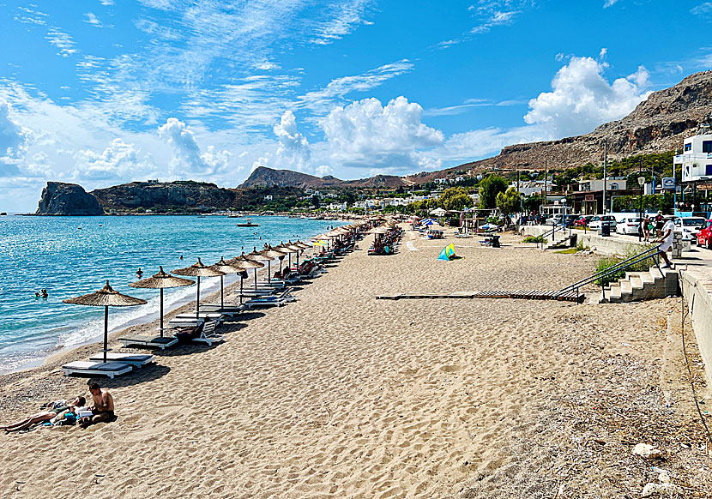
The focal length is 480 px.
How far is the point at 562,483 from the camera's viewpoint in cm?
443

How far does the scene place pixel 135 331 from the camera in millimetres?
13547

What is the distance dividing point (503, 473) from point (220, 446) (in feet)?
11.3

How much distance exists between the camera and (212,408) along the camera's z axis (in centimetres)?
726

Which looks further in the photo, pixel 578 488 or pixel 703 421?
pixel 703 421

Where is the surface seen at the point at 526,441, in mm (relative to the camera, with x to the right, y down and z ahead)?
(1911, 2152, 5352)

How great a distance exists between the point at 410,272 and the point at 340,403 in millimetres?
13938

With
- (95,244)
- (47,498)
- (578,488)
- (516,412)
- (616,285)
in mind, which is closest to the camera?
(578,488)

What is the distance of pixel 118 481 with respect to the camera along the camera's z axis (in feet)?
17.5

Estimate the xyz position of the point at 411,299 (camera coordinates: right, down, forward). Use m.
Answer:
(1.67, 1.52, 14.43)

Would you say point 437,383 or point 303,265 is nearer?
point 437,383

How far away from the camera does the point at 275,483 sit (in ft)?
16.7

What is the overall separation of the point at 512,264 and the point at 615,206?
2986cm

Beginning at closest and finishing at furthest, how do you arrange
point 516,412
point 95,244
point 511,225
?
point 516,412 < point 511,225 < point 95,244

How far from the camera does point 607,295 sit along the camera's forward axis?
12320 mm

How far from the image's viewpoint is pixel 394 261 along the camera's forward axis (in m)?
25.3

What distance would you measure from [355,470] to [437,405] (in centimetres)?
185

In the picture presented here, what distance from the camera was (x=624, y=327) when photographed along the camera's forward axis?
950 centimetres

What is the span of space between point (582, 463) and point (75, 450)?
20.0 ft

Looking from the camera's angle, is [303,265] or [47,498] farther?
[303,265]

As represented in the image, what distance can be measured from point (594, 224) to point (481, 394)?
25920 millimetres

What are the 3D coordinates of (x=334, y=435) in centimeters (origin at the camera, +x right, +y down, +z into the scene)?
(-27, 238, 612)

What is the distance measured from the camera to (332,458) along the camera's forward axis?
5.54 meters
